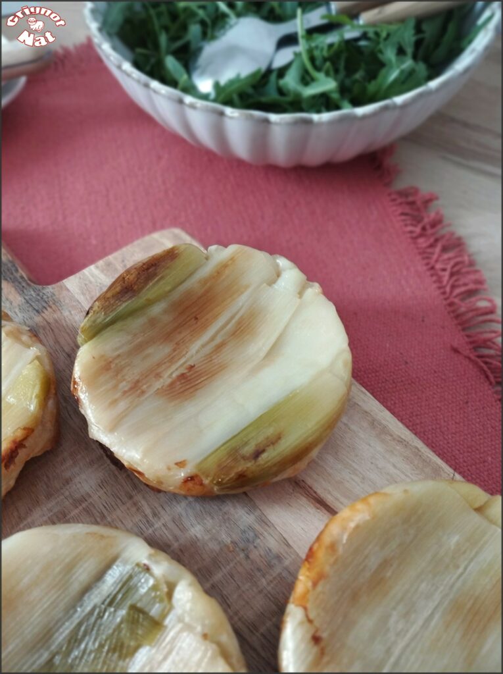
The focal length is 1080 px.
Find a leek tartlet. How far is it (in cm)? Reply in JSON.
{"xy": [212, 369], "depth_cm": 38.2}
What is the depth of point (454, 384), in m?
0.487
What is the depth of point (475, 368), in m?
0.494
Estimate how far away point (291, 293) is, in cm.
40.2
